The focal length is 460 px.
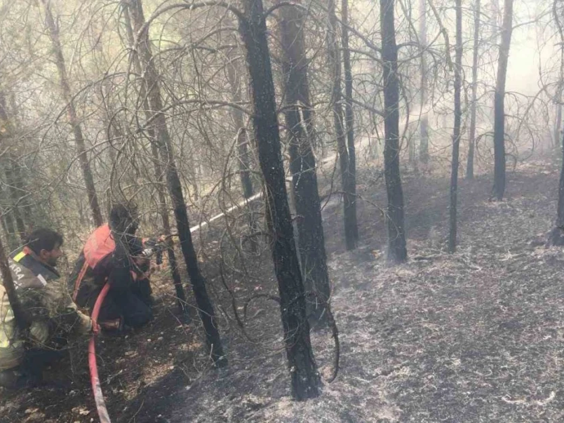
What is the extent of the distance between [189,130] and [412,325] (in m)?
4.25

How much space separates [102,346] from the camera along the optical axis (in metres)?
6.82

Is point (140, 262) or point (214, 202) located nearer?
point (214, 202)

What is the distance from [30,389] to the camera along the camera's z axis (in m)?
5.83

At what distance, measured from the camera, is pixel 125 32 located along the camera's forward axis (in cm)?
534

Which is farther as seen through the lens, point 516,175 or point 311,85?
point 516,175

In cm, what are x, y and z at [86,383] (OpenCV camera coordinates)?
(-249, 220, 593)

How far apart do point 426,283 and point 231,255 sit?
190 inches

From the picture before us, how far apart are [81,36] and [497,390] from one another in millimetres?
5779

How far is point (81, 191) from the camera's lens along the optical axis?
8.49 meters

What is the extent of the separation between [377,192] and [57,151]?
8.81 meters

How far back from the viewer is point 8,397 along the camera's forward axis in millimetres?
5732

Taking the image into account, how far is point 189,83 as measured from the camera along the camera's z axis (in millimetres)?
4335

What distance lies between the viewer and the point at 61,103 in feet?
25.4

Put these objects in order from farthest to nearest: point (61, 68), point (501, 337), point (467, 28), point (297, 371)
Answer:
1. point (467, 28)
2. point (61, 68)
3. point (501, 337)
4. point (297, 371)

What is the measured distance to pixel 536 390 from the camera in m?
5.06

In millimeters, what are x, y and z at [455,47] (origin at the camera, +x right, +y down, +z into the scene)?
(2814, -2657, 7339)

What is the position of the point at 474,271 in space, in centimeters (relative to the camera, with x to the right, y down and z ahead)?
(352, 109, 824)

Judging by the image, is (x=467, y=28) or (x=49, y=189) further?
(x=467, y=28)

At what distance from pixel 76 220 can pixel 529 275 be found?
7.65 metres

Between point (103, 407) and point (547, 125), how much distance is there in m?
8.54

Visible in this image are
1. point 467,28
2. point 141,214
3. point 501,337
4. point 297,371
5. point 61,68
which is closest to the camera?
point 141,214

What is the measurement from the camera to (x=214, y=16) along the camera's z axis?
180 inches
